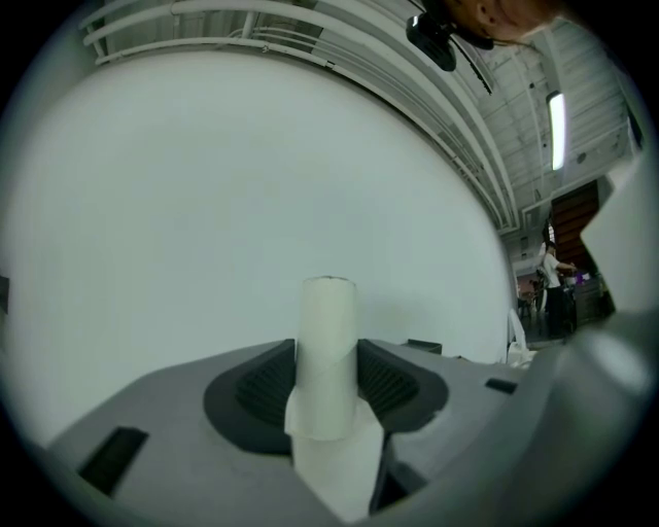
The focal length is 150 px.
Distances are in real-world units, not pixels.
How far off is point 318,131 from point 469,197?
64.00 inches

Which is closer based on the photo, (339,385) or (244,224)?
(339,385)

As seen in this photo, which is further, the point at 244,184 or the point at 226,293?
the point at 244,184

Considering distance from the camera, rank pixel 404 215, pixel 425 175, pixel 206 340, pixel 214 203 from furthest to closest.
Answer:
pixel 425 175 → pixel 404 215 → pixel 214 203 → pixel 206 340

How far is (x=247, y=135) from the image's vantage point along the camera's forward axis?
0.914 ft

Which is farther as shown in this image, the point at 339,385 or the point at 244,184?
the point at 244,184

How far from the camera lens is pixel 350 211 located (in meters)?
0.347

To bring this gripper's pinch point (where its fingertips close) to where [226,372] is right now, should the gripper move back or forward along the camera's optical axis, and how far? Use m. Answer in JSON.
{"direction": "back", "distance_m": 0.055}

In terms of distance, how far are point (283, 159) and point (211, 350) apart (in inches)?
15.37

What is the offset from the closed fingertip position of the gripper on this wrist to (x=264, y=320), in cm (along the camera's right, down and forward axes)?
(-10.9, 3.4, 10.9)

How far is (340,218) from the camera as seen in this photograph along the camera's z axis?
1.078 ft

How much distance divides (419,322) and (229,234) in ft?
1.555

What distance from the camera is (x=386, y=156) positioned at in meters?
0.515

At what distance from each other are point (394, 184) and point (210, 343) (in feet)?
2.053

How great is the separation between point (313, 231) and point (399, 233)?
255 mm

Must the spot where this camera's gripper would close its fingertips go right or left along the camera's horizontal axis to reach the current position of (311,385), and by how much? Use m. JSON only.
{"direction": "left", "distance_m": 0.022}

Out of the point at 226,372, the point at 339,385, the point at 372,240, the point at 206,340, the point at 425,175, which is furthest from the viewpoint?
the point at 425,175

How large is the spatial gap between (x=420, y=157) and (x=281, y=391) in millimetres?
1100

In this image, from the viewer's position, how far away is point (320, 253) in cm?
28.8

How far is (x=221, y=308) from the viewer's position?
19.7 cm

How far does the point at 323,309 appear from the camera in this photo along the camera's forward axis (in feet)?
0.355

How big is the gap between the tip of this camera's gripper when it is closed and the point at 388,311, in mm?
255

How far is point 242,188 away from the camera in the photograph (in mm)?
249

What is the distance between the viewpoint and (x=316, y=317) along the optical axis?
0.107m

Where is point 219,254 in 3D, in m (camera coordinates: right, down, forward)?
(-0.172, -0.014, 0.212)

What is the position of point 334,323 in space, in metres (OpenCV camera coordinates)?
(0.003, 0.043, 0.106)

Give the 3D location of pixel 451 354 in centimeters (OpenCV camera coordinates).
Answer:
(42.5, 32.0, 41.7)
